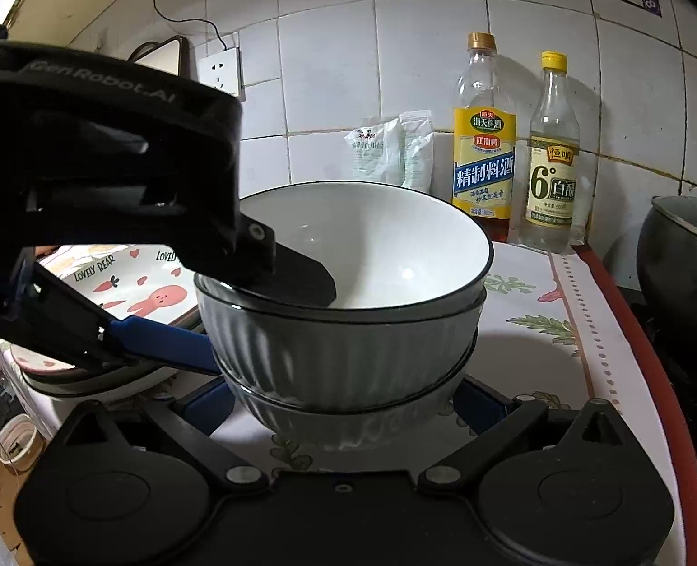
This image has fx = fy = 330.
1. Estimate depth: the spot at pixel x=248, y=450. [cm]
approximately 14.7 centimeters
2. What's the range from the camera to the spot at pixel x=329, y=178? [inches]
approximately 19.3 inches
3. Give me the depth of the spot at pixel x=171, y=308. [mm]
approximately 230 millimeters
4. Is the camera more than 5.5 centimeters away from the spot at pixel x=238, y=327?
yes
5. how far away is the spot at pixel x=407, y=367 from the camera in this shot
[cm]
approximately 8.4 centimeters
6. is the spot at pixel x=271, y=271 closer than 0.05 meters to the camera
no
